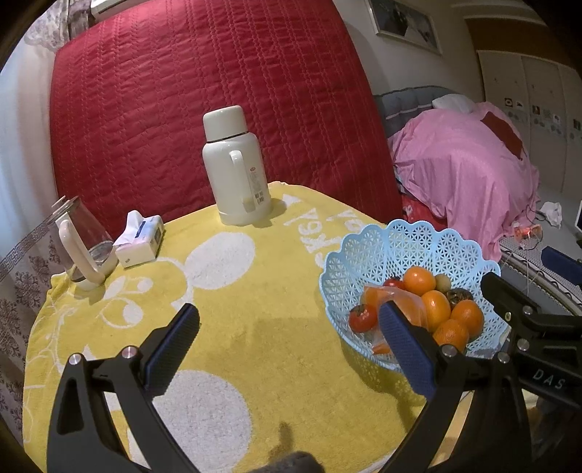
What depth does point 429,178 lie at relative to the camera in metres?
1.007

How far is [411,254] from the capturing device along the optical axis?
0.908ft

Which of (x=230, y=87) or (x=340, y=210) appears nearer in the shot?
(x=340, y=210)

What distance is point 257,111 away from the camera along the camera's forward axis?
890 mm

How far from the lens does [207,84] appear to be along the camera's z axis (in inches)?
30.82

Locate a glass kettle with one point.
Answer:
[82,247]

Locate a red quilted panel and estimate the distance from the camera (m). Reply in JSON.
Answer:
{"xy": [204, 91], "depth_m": 0.789}

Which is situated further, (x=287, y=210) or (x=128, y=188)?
(x=128, y=188)

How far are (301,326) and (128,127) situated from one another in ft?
3.456

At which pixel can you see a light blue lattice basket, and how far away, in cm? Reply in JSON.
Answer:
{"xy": [367, 262], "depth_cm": 27.9}

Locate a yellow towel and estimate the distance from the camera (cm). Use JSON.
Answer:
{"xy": [232, 291], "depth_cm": 30.9}

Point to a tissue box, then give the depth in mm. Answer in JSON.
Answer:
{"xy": [140, 241], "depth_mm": 391}

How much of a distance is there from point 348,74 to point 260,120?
23.71 inches

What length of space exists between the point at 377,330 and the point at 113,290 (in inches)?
18.20

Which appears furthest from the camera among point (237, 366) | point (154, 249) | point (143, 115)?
point (143, 115)

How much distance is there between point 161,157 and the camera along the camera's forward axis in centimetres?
80.2

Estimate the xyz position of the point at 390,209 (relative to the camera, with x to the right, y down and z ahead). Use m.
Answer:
(0.594, -0.182, 1.203)

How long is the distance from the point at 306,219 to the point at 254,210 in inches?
4.40

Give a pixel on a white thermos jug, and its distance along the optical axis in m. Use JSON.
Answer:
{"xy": [234, 167], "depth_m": 0.401}

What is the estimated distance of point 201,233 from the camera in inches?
18.62

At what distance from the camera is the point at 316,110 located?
3.157ft

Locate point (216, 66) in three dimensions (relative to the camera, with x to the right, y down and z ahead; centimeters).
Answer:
(-33.9, -81.3, 76.8)

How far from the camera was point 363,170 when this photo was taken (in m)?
1.094
